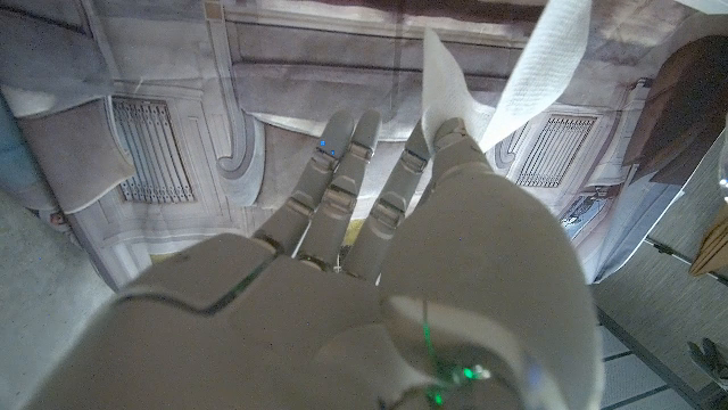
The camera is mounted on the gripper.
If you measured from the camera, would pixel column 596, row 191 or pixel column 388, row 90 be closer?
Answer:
Pixel column 388, row 90.
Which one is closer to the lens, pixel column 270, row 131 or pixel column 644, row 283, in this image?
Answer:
Pixel column 270, row 131.
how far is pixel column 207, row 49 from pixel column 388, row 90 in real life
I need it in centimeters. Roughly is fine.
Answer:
Approximately 31 cm.
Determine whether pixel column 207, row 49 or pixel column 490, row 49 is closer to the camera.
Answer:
Pixel column 207, row 49.
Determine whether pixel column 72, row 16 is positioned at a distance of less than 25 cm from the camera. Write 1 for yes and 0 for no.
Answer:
0
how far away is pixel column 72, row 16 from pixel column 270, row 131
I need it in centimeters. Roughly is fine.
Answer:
Approximately 30 cm.
